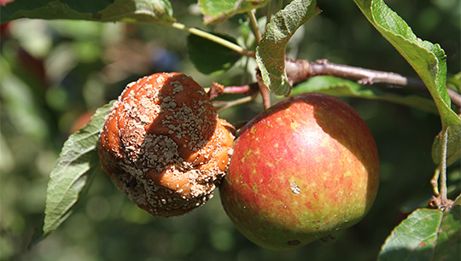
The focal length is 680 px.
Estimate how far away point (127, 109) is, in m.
0.260
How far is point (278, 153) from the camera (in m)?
0.257
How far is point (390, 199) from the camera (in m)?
0.388
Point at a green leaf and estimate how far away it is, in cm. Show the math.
Location: (360, 91)
Edge pixels: (297, 84), (435, 107)
Apparent size = √((435 - 297)² + (107 - 84)²) = 140 px
Real size ≈ 6.2 cm
Distance = focal length × real size / apparent size = 680 × 6.2 / 140 = 30.1 cm
